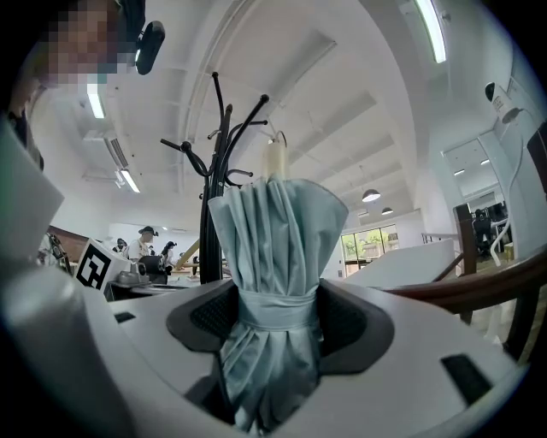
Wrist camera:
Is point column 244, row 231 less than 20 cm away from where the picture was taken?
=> Yep.
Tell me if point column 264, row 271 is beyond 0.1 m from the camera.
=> Nope.
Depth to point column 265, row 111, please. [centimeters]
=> 201.4
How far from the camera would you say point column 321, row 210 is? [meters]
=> 0.073
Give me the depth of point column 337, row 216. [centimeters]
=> 7.5
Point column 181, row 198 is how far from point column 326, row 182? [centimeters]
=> 541.7
